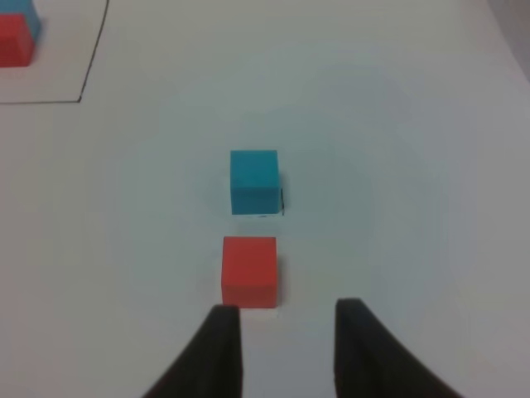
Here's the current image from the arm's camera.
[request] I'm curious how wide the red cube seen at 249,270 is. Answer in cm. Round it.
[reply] 4 cm
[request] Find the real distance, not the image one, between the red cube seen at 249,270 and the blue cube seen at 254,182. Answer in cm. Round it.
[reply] 8 cm
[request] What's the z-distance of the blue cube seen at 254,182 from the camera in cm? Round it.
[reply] 41 cm
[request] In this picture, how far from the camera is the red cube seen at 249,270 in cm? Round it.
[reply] 36 cm
